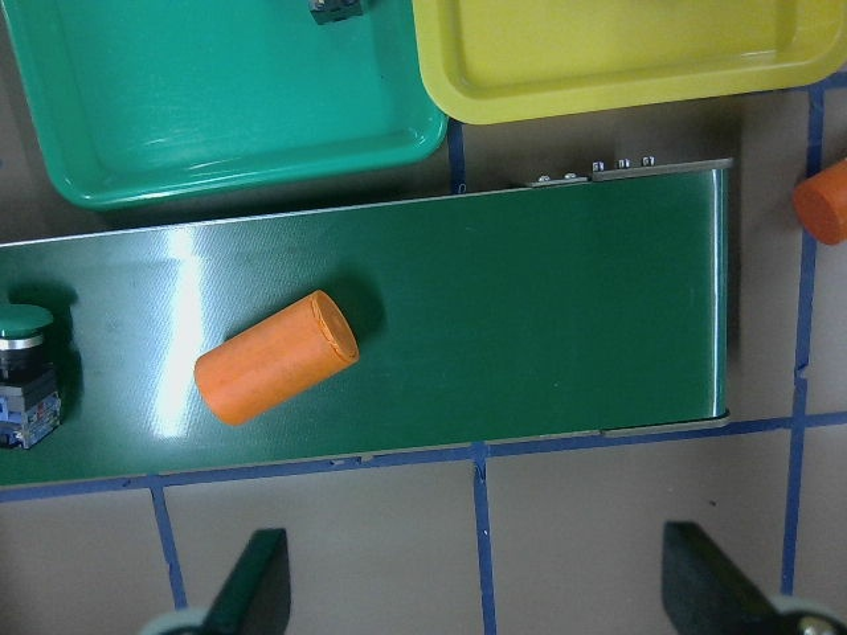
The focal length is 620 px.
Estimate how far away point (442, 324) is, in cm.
36.3
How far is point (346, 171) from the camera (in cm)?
38.4
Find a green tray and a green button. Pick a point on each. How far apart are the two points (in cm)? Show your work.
Green tray: pixel (160, 98), depth: about 39.3 cm
Green button: pixel (21, 320), depth: about 34.2 cm
Offset across the image: about 15.2 cm
Depth offset = 39.3 - 34.2 = 5.1 cm
Total distance = sqrt(offset across the image^2 + depth offset^2) = sqrt(15.2^2 + 5.1^2) = 16.0 cm
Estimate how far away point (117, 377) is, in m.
0.37
